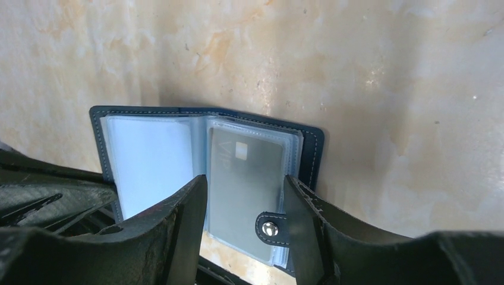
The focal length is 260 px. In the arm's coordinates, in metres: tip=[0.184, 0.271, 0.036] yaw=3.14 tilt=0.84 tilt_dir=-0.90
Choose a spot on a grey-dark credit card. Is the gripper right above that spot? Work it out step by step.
Grey-dark credit card: at (243, 172)
Spot straight below the gripper: (256, 173)
Error right in the picture ≈ -0.009 m
Error up in the picture ≈ -0.001 m
Picture right, in the arm's axes = (cos(yaw), sin(yaw)) = (cos(3.14), sin(3.14)) = (-1.000, 0.002)
Picture up, in the arm's axes = (-sin(yaw), cos(yaw)) = (-0.002, -1.000)
Move = error right × picture right + error up × picture up = -0.009 × (-1.000, 0.002) + (-0.001) × (-0.002, -1.000) = (0.009, 0.001) m
Goal = tip + move = (0.184, 0.271) + (0.009, 0.001) = (0.193, 0.272) m
Length of the move = √(0.009² + 0.001²) = 0.009 m
Lined up (within 0.02 m)? 0.009 < 0.02, so yes
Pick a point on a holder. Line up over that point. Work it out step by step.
Holder: at (148, 160)
Spot straight below the gripper: (256, 173)
Error right in the picture ≈ -0.070 m
Error up in the picture ≈ 0.002 m
Picture right, in the arm's axes = (cos(yaw), sin(yaw)) = (cos(3.14), sin(3.14)) = (-1.000, 0.002)
Picture up, in the arm's axes = (-sin(yaw), cos(yaw)) = (-0.002, -1.000)
Move = error right × picture right + error up × picture up = -0.070 × (-1.000, 0.002) + 0.002 × (-0.002, -1.000) = (0.070, -0.002) m
Goal = tip + move = (0.184, 0.271) + (0.070, -0.002) = (0.254, 0.269) m
Length of the move = √(0.070² + (-0.002)²) = 0.070 m
Lined up to begin with (within 0.02 m)? 0.070 ≥ 0.02, so no
